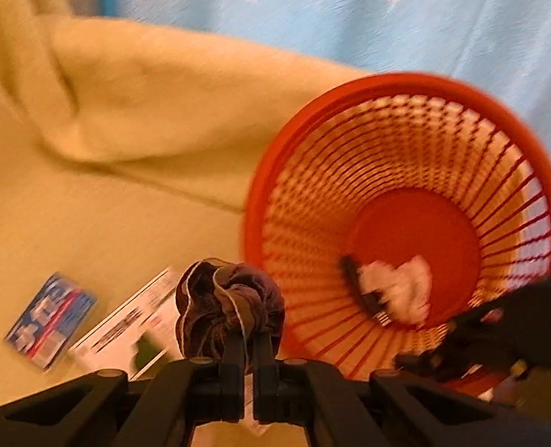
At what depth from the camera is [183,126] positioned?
360mm

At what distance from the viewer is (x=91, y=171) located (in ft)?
1.37

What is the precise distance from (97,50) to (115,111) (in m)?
0.06

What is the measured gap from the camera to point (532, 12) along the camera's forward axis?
37.9 cm

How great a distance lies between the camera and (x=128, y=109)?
14.27 inches

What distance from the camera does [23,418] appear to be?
6.5cm

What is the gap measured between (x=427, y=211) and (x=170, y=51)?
261mm

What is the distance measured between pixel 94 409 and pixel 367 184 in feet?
1.08

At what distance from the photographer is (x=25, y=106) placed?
1.133 ft

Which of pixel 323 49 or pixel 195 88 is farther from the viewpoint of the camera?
pixel 323 49

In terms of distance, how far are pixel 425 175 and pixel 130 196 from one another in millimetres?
283

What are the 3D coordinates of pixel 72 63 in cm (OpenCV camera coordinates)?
(-18.2, -14.8, 33.4)

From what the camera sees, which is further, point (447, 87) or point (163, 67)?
point (163, 67)

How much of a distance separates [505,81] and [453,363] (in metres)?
0.40

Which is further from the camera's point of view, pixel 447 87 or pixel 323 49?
pixel 323 49

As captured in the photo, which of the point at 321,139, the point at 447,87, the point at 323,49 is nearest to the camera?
the point at 447,87

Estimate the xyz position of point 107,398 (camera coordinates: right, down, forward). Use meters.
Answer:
(-0.033, 0.035, 0.074)

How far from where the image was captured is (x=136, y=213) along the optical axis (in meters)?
0.40

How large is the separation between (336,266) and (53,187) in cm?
29.2

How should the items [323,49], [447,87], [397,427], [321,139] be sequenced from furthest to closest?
[323,49], [321,139], [447,87], [397,427]

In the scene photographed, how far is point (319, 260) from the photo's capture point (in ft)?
1.16

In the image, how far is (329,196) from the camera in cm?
35.3

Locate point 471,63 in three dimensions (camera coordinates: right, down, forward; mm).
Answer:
(236, -193, 443)
